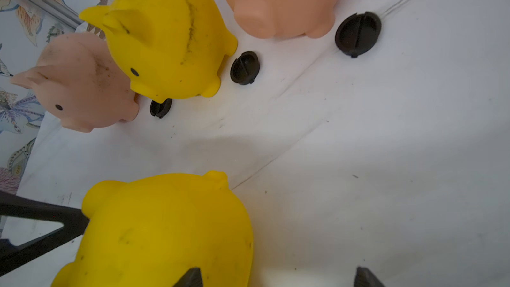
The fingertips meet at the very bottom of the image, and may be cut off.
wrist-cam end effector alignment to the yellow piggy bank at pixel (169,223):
Left: 5.7 centimetres; up: 1.0 centimetres.
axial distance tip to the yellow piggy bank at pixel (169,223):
2.4 centimetres.
